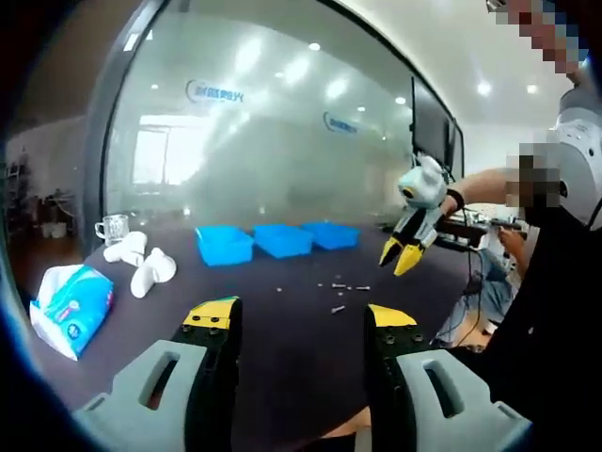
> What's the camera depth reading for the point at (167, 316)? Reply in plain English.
That's 19.5 cm.
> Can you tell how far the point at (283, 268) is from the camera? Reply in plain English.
The camera is 42.0 cm from the point at (283, 268).
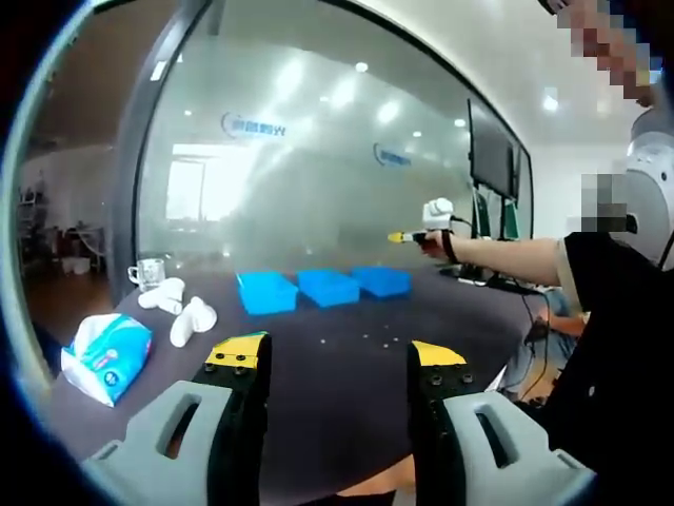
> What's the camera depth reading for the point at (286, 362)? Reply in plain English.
That's 27.9 cm.
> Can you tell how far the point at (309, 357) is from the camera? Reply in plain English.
The camera is 29.6 cm from the point at (309, 357).
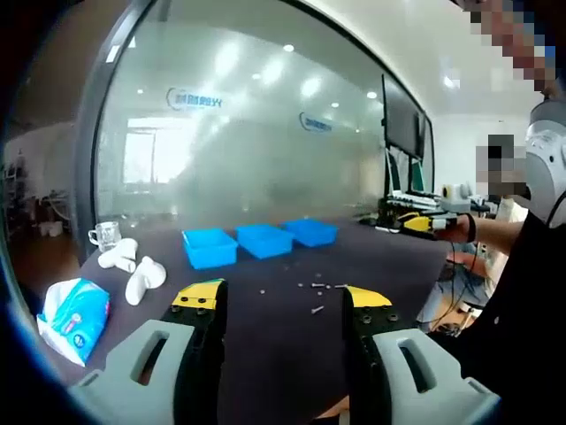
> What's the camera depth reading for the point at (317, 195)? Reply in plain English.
That's 102.1 cm.
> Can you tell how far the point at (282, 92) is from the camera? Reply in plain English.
The camera is 80.8 cm from the point at (282, 92).
